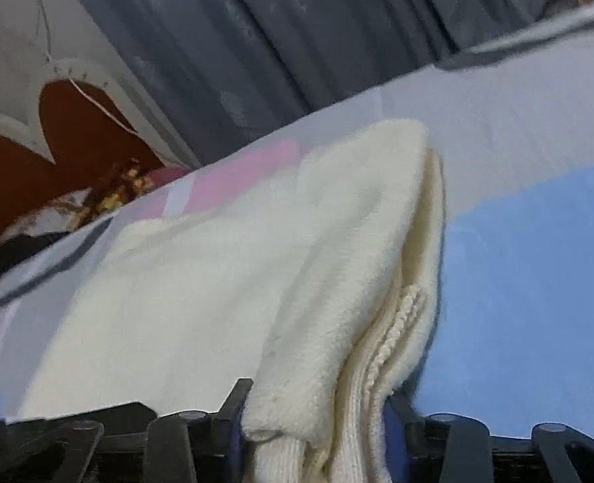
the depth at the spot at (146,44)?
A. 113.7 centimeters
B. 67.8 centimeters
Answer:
A.
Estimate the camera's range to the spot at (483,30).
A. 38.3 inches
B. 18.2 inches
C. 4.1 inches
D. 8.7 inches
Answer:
A.
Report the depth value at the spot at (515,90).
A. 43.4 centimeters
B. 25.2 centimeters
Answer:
B.
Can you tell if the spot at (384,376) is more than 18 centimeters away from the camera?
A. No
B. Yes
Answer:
A.
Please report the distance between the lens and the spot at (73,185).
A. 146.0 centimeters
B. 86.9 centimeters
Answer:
A.
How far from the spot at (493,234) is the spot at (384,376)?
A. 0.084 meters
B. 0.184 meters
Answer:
A.
